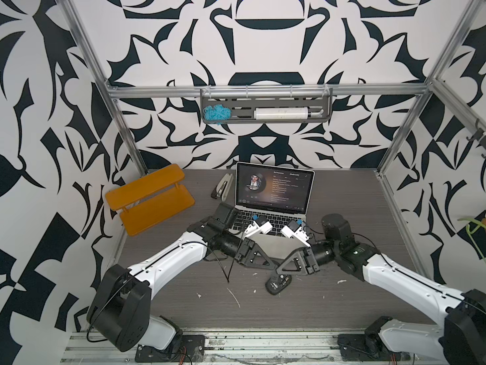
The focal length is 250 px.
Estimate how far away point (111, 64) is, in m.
0.878
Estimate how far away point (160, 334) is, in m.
0.594
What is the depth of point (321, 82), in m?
0.935
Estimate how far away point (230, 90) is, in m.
0.941
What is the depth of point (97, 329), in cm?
43.8
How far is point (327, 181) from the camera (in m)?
1.221
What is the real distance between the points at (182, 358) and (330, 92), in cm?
99.0
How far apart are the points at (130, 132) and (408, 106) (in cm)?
115.9
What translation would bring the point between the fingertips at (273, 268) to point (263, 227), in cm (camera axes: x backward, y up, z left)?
-2.7, 10.4, 2.4
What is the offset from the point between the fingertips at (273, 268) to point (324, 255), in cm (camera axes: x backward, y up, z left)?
1.5, 3.8, -13.2
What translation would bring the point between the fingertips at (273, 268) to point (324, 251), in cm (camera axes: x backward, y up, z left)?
1.2, 4.6, -13.3
